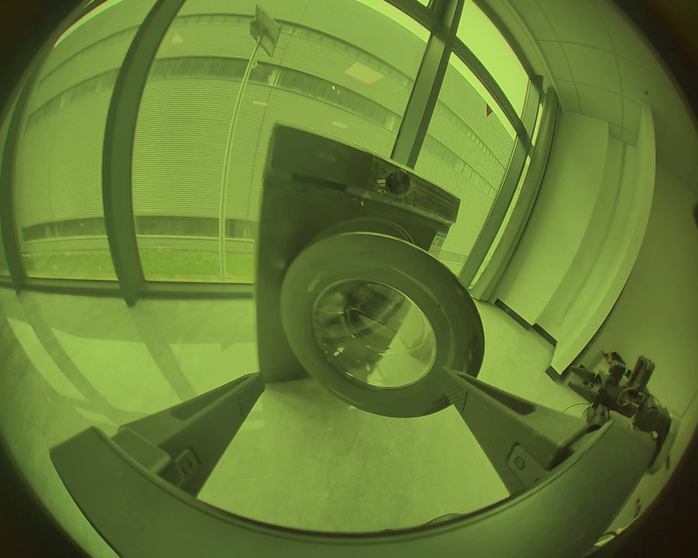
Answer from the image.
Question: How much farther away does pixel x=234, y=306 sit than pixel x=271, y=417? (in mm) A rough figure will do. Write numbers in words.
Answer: Four hundred twenty-one millimetres.

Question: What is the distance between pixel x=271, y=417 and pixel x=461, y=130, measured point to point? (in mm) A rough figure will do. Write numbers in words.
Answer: One thousand nine hundred seventy-eight millimetres.

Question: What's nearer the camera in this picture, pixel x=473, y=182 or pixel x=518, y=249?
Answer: Pixel x=473, y=182.

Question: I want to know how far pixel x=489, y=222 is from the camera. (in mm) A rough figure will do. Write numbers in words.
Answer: One thousand seven hundred twenty-three millimetres.

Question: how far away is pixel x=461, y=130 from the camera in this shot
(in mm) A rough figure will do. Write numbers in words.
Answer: One thousand sixteen millimetres.

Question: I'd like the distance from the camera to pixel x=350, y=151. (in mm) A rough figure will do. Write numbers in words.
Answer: Three hundred forty-four millimetres.

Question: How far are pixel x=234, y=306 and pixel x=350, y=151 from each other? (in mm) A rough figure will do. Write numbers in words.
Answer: One thousand millimetres.

